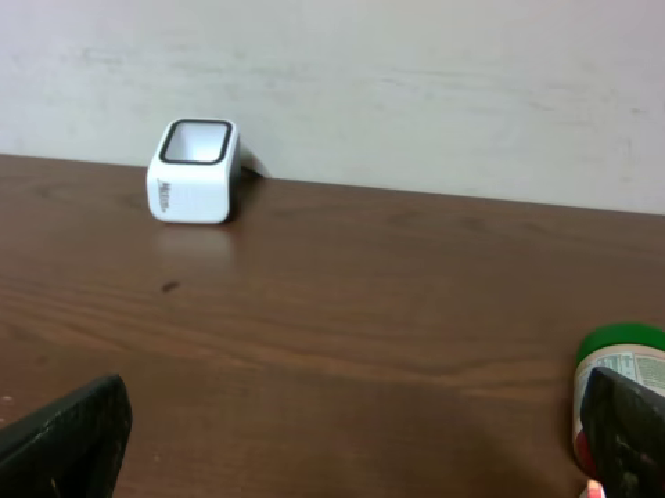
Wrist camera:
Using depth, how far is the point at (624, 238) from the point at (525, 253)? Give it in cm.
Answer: 14.6
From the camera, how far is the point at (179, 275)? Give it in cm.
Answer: 42.4
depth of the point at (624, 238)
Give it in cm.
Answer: 52.5
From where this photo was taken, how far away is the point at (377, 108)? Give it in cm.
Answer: 56.8
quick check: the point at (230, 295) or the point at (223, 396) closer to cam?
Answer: point at (223, 396)
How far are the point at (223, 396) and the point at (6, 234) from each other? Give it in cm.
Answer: 33.7
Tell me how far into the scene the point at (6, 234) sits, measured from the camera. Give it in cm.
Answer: 47.6
